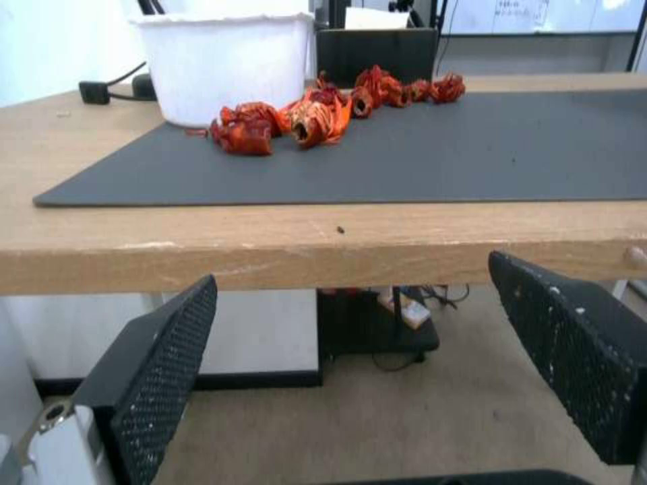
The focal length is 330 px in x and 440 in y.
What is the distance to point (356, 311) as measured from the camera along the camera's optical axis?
130.1 cm

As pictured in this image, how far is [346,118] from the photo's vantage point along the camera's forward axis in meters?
0.357

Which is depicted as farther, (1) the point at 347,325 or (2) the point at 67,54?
(1) the point at 347,325

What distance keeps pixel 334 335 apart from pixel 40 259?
3.526 feet

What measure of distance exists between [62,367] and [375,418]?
1085 mm

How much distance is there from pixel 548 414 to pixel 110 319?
4.723ft

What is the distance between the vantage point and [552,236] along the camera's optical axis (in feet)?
0.598

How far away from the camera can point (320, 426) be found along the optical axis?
102.9 cm

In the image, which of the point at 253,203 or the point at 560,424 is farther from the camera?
the point at 560,424

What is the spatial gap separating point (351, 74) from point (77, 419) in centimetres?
62.2

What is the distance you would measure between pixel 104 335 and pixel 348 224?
1181 mm

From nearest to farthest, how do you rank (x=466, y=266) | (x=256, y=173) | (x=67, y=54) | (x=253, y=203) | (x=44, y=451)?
1. (x=44, y=451)
2. (x=466, y=266)
3. (x=253, y=203)
4. (x=256, y=173)
5. (x=67, y=54)

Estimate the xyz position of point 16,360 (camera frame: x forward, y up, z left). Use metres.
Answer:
(1.064, -0.276, 0.996)

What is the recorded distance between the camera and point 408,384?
1133 millimetres

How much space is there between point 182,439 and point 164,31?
94.5 centimetres

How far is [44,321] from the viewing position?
1069mm

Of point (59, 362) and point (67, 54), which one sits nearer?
point (67, 54)

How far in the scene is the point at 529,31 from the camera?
96.60 inches

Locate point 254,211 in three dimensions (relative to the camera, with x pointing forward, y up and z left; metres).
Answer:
(0.214, 0.017, 0.044)

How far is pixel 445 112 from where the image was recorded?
0.433 meters

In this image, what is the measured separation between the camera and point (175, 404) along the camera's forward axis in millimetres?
91

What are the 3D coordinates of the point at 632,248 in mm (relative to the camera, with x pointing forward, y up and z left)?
(180, 0, -172)

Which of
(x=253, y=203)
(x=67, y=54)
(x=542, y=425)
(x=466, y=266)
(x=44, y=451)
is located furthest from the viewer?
(x=542, y=425)
